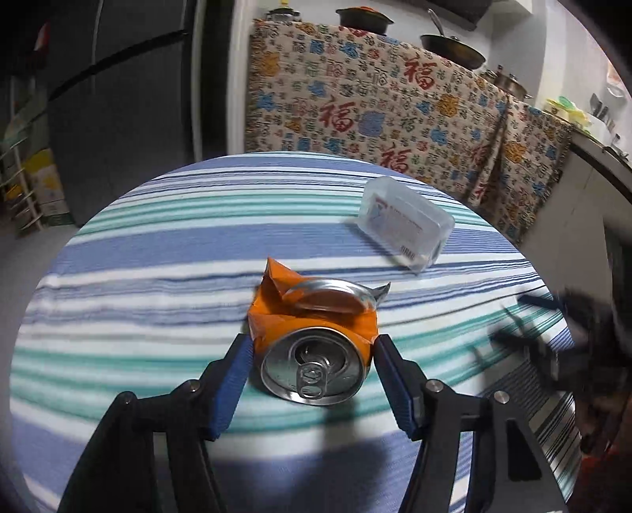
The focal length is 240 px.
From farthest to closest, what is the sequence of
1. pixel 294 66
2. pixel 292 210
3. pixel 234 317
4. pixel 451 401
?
1. pixel 294 66
2. pixel 292 210
3. pixel 234 317
4. pixel 451 401

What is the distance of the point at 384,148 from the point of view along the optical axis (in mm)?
751

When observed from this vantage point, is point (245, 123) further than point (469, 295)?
Yes

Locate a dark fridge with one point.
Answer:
(119, 99)

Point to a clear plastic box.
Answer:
(407, 233)

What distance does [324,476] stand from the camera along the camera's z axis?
95 millimetres

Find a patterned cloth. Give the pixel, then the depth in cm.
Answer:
(395, 107), 63.3 cm

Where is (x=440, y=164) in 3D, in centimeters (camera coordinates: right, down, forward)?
(49.5, -41.5, 77.8)

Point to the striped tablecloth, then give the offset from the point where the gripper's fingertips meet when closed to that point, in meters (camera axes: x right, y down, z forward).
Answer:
[158,245], offset (-0.148, -0.060, 0.067)

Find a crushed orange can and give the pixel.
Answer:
[316, 316]

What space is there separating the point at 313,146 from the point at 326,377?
0.801 metres

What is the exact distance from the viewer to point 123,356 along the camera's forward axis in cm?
12.0

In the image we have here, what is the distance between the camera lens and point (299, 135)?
723mm

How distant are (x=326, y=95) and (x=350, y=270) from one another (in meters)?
0.689

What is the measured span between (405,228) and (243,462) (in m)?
0.211

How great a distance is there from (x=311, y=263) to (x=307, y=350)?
4.09 inches

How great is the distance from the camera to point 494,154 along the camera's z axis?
0.660m

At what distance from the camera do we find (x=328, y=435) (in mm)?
113

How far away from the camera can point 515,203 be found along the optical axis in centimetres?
62.5

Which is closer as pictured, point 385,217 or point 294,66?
point 385,217

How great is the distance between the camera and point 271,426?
0.371 feet

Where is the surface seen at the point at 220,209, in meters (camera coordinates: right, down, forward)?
(-0.103, -0.068, 0.249)
